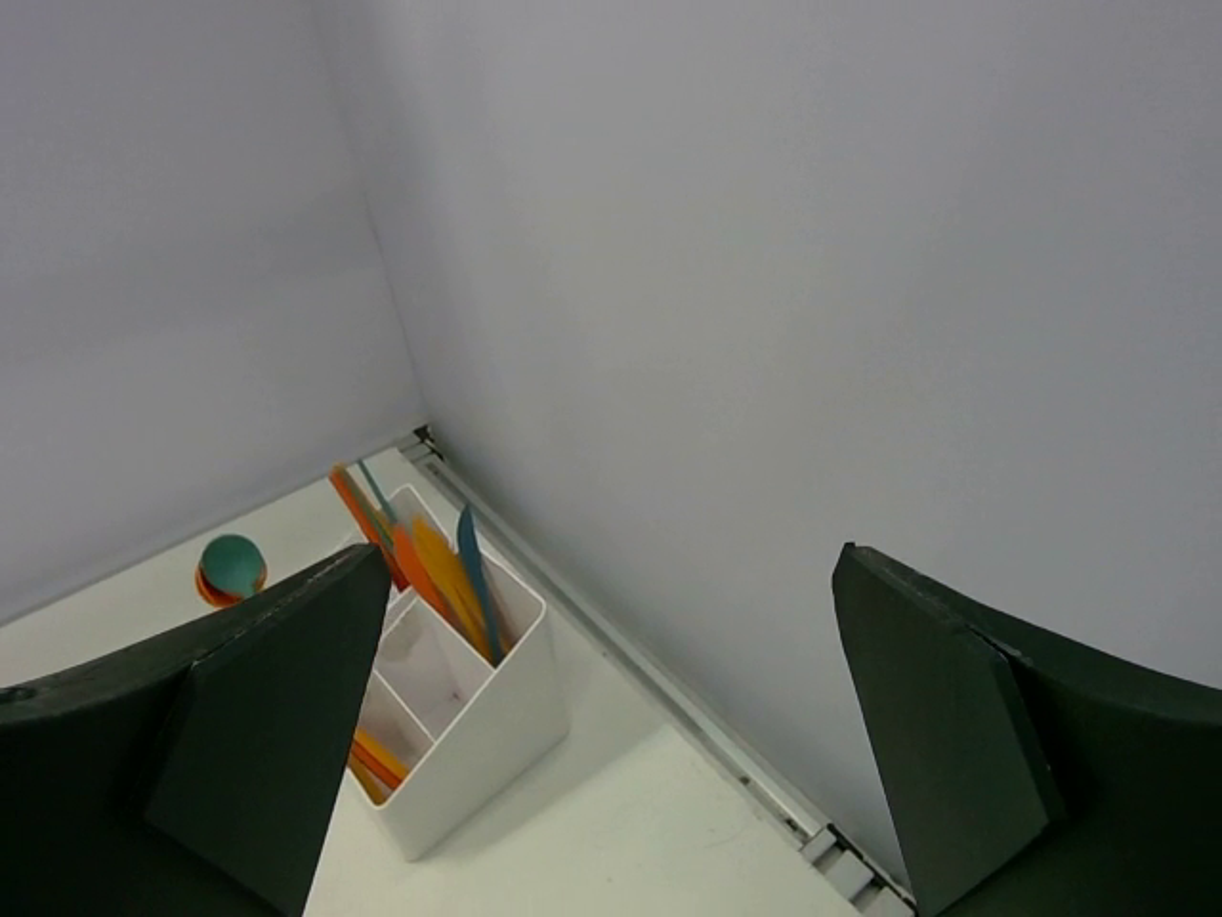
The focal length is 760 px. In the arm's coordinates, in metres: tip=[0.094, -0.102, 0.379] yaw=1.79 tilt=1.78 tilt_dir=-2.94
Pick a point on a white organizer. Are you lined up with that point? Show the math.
White organizer: at (468, 725)
Going straight down, the gripper lands: below the image
Gap right in the image ≈ -0.115 m
Gap up in the image ≈ 0.161 m
Image right, in the arm's axes = (cos(yaw), sin(yaw)) = (cos(1.79), sin(1.79)) = (-0.217, 0.976)
Image up, in the arm's axes = (-sin(yaw), cos(yaw)) = (-0.976, -0.217)
Move = gap right × image right + gap up × image up = -0.115 × (-0.217, 0.976) + 0.161 × (-0.976, -0.217) = (-0.132, -0.147) m
Target = tip + move = (0.094, -0.102) + (-0.132, -0.147) = (-0.038, -0.249) m
Length of the move = √((-0.132)² + (-0.147)²) = 0.198 m
Lined up (within 0.02 m)? 0.198 ≥ 0.02, so no
